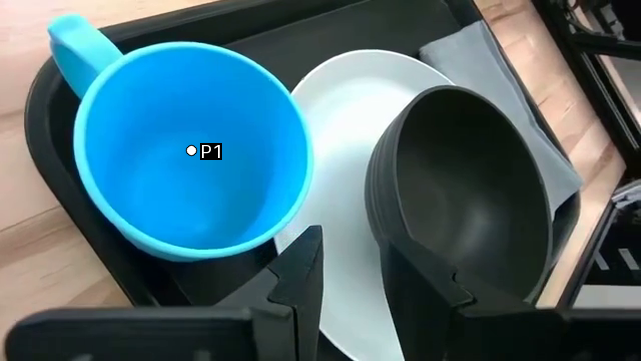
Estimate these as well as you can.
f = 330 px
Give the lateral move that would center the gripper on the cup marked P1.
left by 88 mm

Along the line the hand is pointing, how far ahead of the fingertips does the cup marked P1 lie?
roughly 88 mm

